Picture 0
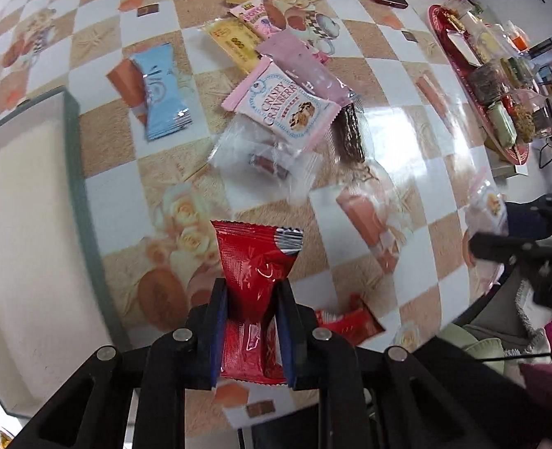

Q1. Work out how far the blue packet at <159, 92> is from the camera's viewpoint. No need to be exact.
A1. Approximately 7 inches.

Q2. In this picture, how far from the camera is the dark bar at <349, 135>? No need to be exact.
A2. It's roughly 8 inches from the lens.

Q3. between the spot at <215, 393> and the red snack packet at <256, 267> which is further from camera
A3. It would be the spot at <215, 393>.

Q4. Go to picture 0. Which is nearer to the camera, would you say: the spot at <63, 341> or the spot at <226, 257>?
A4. Should be the spot at <226, 257>.

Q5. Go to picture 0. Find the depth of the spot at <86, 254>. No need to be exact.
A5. That's 5 inches.

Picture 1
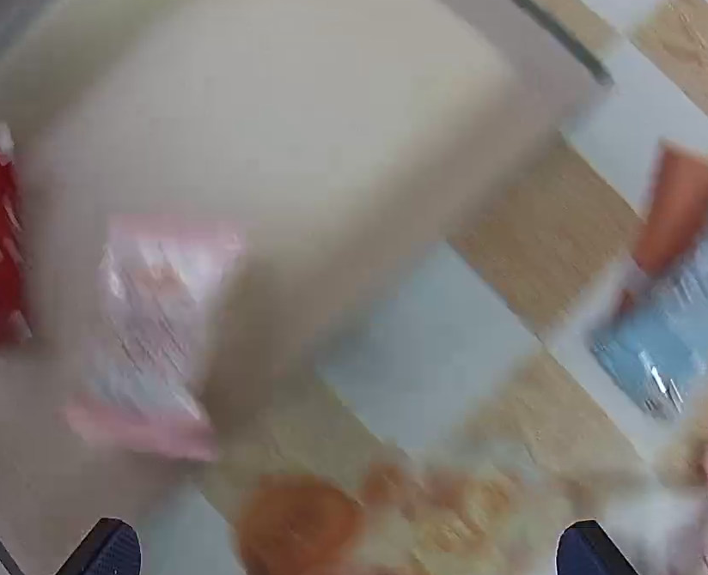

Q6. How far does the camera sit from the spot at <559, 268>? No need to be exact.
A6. Estimated at 6 inches.

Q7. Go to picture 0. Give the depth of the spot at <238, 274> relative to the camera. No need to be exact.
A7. Somewhere near 4 inches.

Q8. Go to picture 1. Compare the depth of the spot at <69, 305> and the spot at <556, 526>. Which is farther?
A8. The spot at <69, 305> is the more distant one.

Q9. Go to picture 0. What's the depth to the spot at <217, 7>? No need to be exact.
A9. It's roughly 8 inches from the lens.

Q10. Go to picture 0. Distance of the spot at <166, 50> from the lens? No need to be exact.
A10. It's about 7 inches away.

